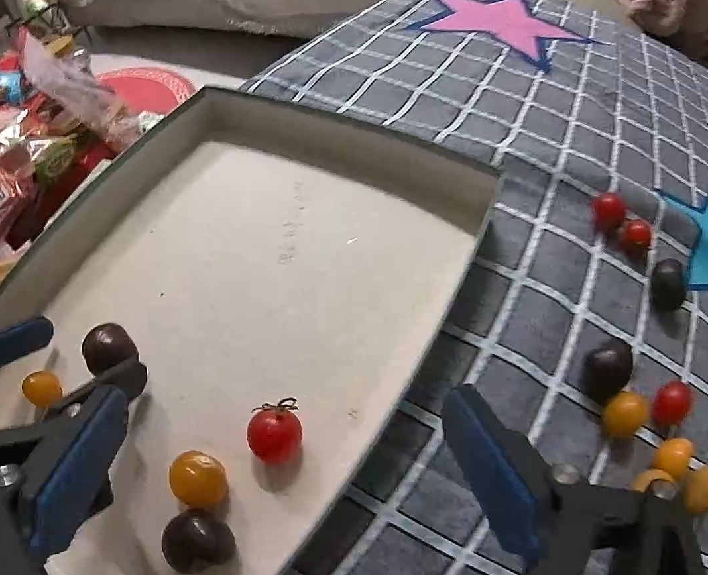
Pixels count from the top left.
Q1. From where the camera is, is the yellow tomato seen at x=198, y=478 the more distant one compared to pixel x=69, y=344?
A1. no

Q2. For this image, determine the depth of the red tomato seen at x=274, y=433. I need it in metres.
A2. 0.143

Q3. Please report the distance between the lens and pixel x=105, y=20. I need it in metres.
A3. 1.547

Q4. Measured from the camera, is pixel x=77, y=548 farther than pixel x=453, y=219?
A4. no

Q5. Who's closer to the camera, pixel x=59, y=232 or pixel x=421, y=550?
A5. pixel x=421, y=550

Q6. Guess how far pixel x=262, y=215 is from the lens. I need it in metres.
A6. 0.222

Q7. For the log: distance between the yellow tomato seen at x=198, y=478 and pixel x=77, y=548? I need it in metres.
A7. 0.083

